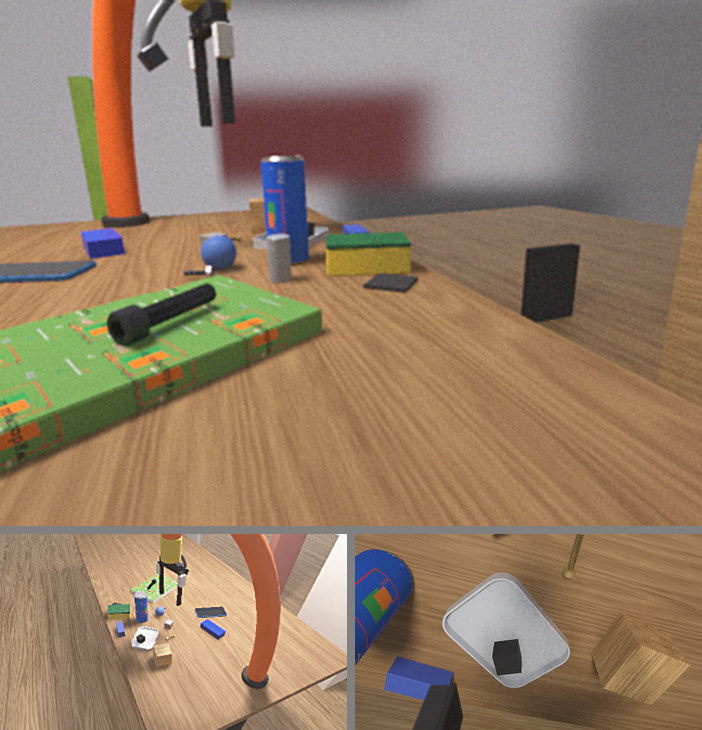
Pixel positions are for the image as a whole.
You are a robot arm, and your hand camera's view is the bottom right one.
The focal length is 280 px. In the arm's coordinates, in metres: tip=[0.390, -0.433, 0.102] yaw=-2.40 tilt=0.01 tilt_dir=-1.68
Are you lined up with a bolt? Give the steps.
Bolt: pixel (574, 556)
Going straight down, the gripper lands at: (549, 545)
Offset right in the picture ≈ 0.020 m
Offset up in the picture ≈ -0.008 m
Picture right, in the arm's axes = (cos(yaw), sin(yaw)) = (cos(-2.40), sin(-2.40)) = (-0.737, -0.675)
Picture up, in the arm's axes = (-sin(yaw), cos(yaw)) = (0.675, -0.737)
Move = offset right * picture right + offset up * picture up = 0.020 * (-0.737, -0.675) + (-0.008) * (0.675, -0.737) = (-0.020, -0.008) m
New position = tip + move = (0.390, -0.433) + (-0.020, -0.008) = (0.370, -0.441) m
Length of the move = sqrt((-0.020)^2 + (-0.008)^2) = 0.022 m
Lined up (within 0.02 m)? 0.022 >= 0.02, so no
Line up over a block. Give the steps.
Block: pixel (637, 660)
Going straight down, the gripper lands at: (549, 545)
Offset right in the picture ≈ 0.074 m
Offset up in the picture ≈ -0.085 m
Picture right, in the arm's axes = (cos(yaw), sin(yaw)) = (cos(-2.40), sin(-2.40)) = (-0.737, -0.675)
Picture up, in the arm's axes = (-sin(yaw), cos(yaw)) = (0.675, -0.737)
Move = offset right * picture right + offset up * picture up = 0.074 * (-0.737, -0.675) + (-0.085) * (0.675, -0.737) = (-0.112, 0.013) m
New position = tip + move = (0.390, -0.433) + (-0.112, 0.013) = (0.278, -0.420) m
Length of the move = sqrt((-0.112)^2 + 0.013^2) = 0.113 m
Lined up before the move (within 0.02 m)? 0.113 >= 0.02, so no
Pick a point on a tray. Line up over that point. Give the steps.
Tray: pixel (505, 620)
Going straight down, the gripper lands at: (549, 545)
Offset right in the picture ≈ -0.043 m
Offset up in the picture ≈ -0.075 m
Picture right, in the arm's axes = (cos(yaw), sin(yaw)) = (cos(-2.40), sin(-2.40)) = (-0.737, -0.675)
Picture up, in the arm's axes = (-sin(yaw), cos(yaw)) = (0.675, -0.737)
Move = offset right * picture right + offset up * picture up = -0.043 * (-0.737, -0.675) + (-0.075) * (0.675, -0.737) = (-0.019, 0.084) m
New position = tip + move = (0.390, -0.433) + (-0.019, 0.084) = (0.371, -0.349) m
Length of the move = sqrt((-0.019)^2 + 0.084^2) = 0.086 m
Lined up before the move (within 0.02 m)? 0.086 >= 0.02, so no
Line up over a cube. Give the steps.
Cube: pixel (507, 657)
Going straight down, the gripper lands at: (549, 545)
Offset right in the picture ≈ -0.040 m
Offset up in the picture ≈ -0.102 m
Picture right, in the arm's axes = (cos(yaw), sin(yaw)) = (cos(-2.40), sin(-2.40)) = (-0.737, -0.675)
Picture up, in the arm's axes = (-sin(yaw), cos(yaw)) = (0.675, -0.737)
Move = offset right * picture right + offset up * picture up = -0.040 * (-0.737, -0.675) + (-0.102) * (0.675, -0.737) = (-0.039, 0.102) m
New position = tip + move = (0.390, -0.433) + (-0.039, 0.102) = (0.351, -0.331) m
Length of the move = sqrt((-0.039)^2 + 0.102^2) = 0.109 m
Lined up before the move (within 0.02 m)? 0.109 >= 0.02, so no
